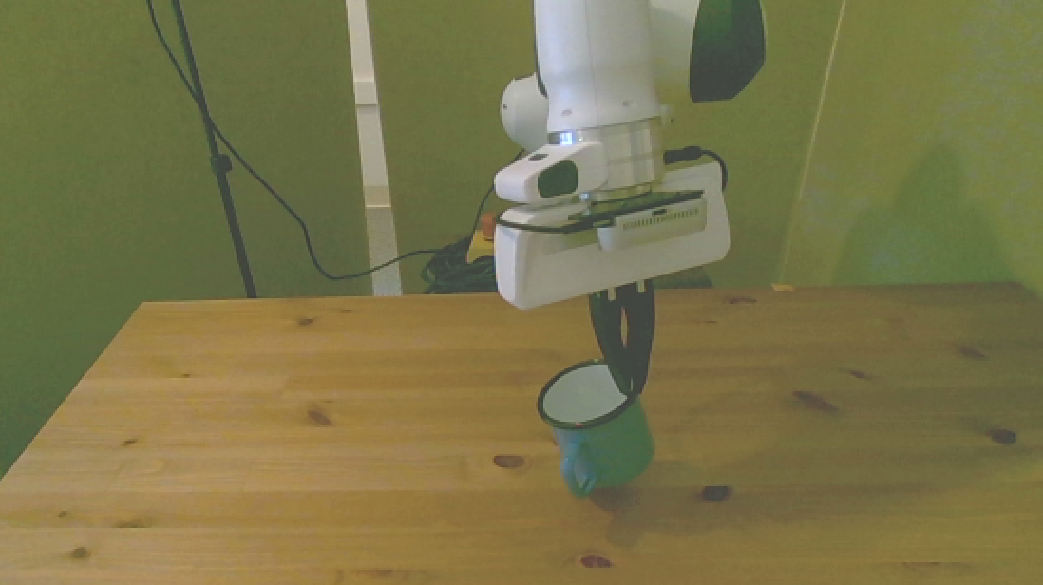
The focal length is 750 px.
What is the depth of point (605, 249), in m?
0.581
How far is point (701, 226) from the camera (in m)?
0.605
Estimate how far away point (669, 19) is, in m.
0.577
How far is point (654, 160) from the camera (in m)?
0.552
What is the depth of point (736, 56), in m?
0.573
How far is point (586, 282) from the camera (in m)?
0.583
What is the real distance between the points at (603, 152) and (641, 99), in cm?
4.7
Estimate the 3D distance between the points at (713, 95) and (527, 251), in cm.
21.2
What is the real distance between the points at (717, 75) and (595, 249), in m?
0.169
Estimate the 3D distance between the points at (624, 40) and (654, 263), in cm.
17.1
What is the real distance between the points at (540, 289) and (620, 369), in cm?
10.7
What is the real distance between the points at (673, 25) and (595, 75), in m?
0.103
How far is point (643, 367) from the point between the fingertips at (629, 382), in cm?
2.0
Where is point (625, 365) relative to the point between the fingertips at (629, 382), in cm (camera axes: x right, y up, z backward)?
-0.7, 1.5, 1.8
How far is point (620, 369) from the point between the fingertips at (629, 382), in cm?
2.5
